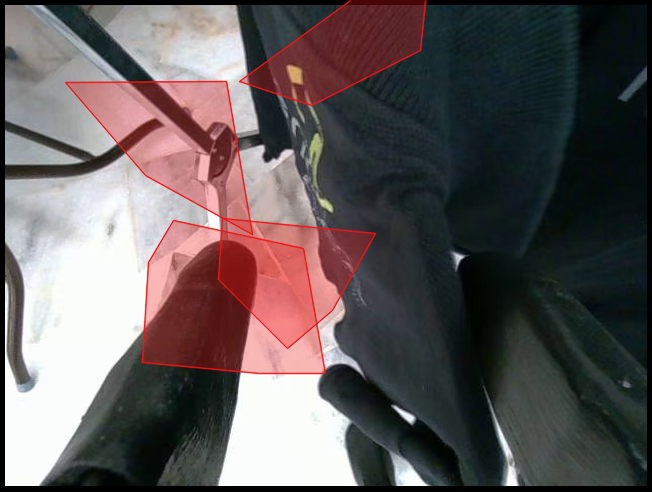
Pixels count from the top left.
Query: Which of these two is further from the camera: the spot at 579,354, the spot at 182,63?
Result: That would be the spot at 182,63.
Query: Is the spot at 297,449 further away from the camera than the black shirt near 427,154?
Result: Yes.
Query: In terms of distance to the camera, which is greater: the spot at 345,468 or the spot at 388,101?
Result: The spot at 345,468 is the more distant one.
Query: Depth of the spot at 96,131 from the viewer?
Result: Roughly 87.9 cm from the viewpoint.
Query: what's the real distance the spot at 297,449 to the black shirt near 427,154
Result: Approximately 73.0 cm.
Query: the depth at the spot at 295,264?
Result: It's roughly 78.6 cm from the lens.
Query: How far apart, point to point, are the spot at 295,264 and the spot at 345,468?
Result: Best guess: 36.3 cm.
